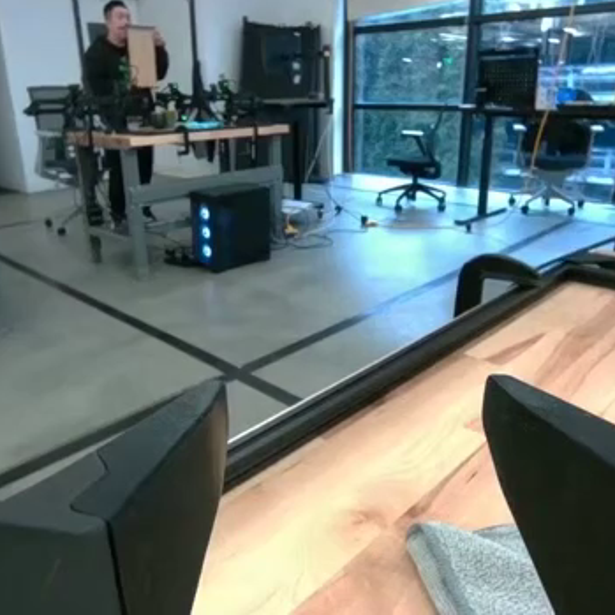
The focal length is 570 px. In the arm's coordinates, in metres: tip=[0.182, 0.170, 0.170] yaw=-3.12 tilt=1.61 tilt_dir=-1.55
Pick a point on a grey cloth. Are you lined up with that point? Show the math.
Grey cloth: at (473, 563)
Spot straight below the gripper: below the image
Error right in the image ≈ 0.076 m
Error up in the image ≈ 0.132 m
Image right, in the arm's axes = (cos(yaw), sin(yaw)) = (cos(-3.12), sin(-3.12)) = (-1.000, -0.022)
Image up, in the arm's axes = (-sin(yaw), cos(yaw)) = (0.022, -1.000)
Move = error right * image right + error up * image up = 0.076 * (-1.000, -0.022) + 0.132 * (0.022, -1.000) = (-0.073, -0.134) m
Target = tip + move = (0.182, 0.170) + (-0.073, -0.134) = (0.109, 0.036) m
Length of the move = sqrt((-0.073)^2 + (-0.134)^2) = 0.153 m
Lined up (within 0.02 m)? 0.153 >= 0.02, so no
